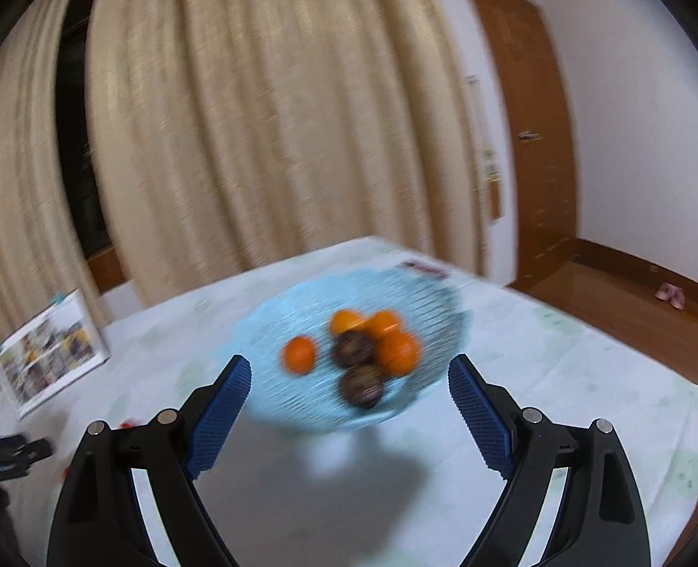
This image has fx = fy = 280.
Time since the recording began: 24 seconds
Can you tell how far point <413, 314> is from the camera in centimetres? 28.0
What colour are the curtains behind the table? The curtains are beige.
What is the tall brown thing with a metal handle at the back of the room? A wooden door
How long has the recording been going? The recording has been going for 24 seconds.
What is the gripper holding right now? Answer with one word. Nothing
